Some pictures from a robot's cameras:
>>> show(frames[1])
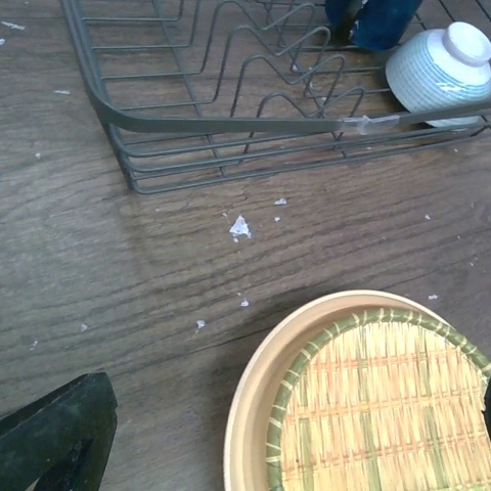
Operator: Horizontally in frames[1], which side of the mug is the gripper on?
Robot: left
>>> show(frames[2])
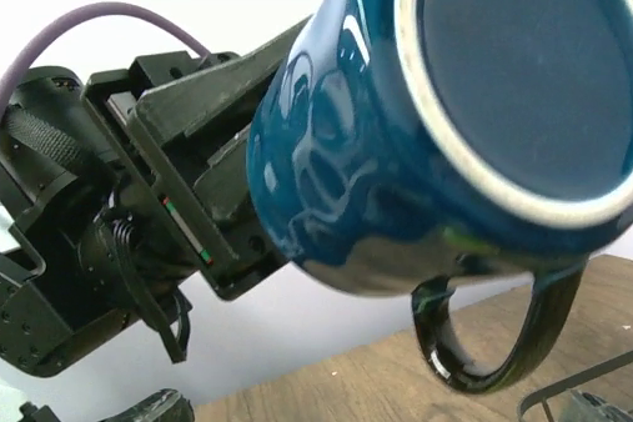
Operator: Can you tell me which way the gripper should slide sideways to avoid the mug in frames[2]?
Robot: left
